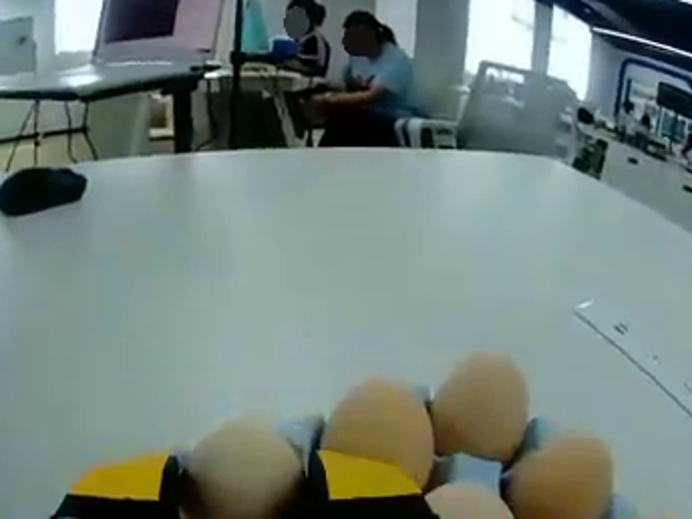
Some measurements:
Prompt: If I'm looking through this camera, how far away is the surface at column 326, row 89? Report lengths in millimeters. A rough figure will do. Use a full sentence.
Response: The camera sees the surface at column 326, row 89 at a depth of 2204 millimetres.

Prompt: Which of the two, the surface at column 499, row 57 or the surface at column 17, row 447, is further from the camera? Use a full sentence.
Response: Of the surface at column 499, row 57 and the surface at column 17, row 447, the one farther from the camera is the surface at column 499, row 57.

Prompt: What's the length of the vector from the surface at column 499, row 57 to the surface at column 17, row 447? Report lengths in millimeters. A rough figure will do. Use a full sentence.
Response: The estimated distance from the surface at column 17, row 447 to the surface at column 499, row 57 is 6531 millimetres.

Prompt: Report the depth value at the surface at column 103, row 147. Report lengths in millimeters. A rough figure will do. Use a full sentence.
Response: In this image, the depth of the surface at column 103, row 147 is roughly 1795 millimetres.

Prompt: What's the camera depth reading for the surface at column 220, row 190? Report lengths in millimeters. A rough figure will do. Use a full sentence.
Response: The z-distance from the camera to the surface at column 220, row 190 is 415 millimetres.

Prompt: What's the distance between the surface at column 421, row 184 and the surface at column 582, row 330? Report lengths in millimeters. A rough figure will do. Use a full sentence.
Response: The distance separating the surface at column 421, row 184 and the surface at column 582, row 330 is roughly 295 millimetres.

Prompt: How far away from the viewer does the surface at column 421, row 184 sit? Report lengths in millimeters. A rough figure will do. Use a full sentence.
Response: The surface at column 421, row 184 has a depth from the camera of 526 millimetres.

